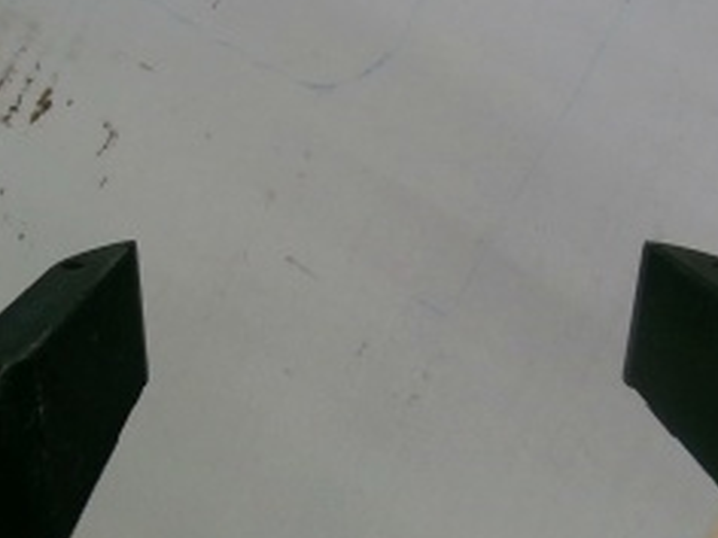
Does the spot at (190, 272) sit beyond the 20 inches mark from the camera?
No.
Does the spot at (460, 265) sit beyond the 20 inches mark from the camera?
No.
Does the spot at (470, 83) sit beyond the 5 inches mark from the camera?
Yes.
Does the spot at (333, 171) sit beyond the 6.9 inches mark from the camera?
Yes.
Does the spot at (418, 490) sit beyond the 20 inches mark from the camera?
No.
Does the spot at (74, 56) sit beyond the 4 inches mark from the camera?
Yes.
